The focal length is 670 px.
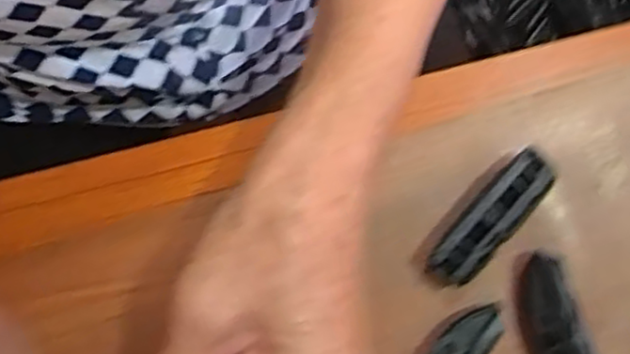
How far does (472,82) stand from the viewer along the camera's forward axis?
0.340 m

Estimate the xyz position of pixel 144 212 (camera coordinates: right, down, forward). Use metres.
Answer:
(-0.079, 0.015, 0.331)

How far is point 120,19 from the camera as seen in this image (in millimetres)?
325

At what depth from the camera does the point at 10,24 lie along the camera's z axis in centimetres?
31.3

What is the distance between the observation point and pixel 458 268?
12.12 inches

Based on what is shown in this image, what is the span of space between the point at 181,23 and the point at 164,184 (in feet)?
0.290

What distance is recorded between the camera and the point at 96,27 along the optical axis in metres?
0.328

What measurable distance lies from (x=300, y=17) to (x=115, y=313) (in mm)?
206

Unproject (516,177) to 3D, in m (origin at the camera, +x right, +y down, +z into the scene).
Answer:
(0.094, 0.000, 0.306)

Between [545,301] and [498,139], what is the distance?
0.284 ft

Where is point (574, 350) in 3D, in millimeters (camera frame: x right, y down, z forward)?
(112, 73, 293)

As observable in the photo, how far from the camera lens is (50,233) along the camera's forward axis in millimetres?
329

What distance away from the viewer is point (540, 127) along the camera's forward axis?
339 mm

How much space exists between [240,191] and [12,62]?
199mm

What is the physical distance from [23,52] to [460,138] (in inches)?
9.14

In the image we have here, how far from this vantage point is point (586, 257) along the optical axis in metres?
0.326

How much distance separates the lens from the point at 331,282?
227 mm

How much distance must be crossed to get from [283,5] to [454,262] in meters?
0.186
